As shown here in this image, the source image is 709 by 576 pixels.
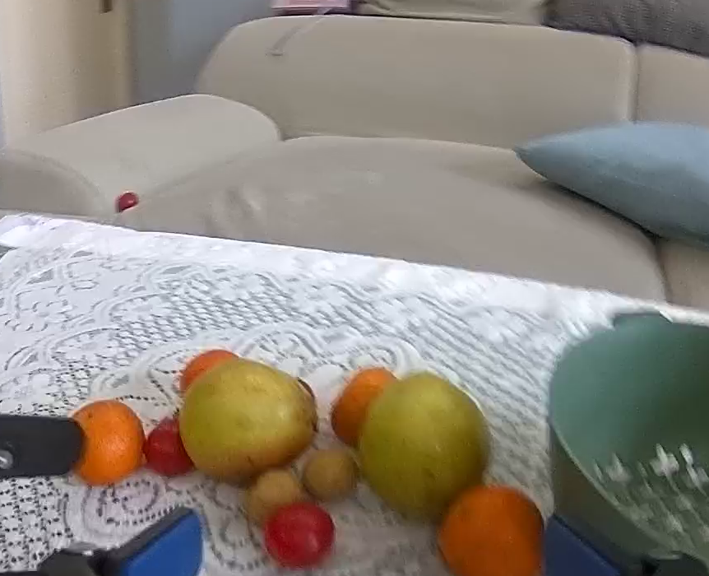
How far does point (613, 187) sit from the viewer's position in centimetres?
73.9

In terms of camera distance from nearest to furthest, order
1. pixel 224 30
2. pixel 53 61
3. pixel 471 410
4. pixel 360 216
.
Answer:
pixel 471 410 < pixel 360 216 < pixel 224 30 < pixel 53 61

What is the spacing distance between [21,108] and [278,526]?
2665 mm

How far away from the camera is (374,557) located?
26.5 centimetres

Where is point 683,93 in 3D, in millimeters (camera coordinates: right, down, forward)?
(670, -425, 1110)

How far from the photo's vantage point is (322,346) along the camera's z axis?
1.474ft

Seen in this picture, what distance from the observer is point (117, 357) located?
1.431 feet

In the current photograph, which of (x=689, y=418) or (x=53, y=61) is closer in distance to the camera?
(x=689, y=418)

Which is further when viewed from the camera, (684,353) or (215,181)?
(215,181)

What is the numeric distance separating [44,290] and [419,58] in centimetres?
97.8

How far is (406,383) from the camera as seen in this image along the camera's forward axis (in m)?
0.290

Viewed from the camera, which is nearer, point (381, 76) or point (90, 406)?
point (90, 406)

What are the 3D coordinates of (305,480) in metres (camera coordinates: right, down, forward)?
(-0.025, 0.094, 0.295)

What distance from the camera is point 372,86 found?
1.302 metres

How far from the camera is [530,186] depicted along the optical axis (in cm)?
83.5

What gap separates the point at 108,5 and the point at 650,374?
3.165m

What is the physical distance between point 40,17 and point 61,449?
9.263ft

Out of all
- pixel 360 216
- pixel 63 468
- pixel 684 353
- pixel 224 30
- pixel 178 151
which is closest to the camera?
pixel 63 468

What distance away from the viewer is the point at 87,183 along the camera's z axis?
873 mm

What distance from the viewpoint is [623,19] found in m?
1.155

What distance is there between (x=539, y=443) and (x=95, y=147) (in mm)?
876

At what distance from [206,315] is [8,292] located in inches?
9.25

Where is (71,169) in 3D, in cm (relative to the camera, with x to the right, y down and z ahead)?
(-43.6, -19.4, 88.0)
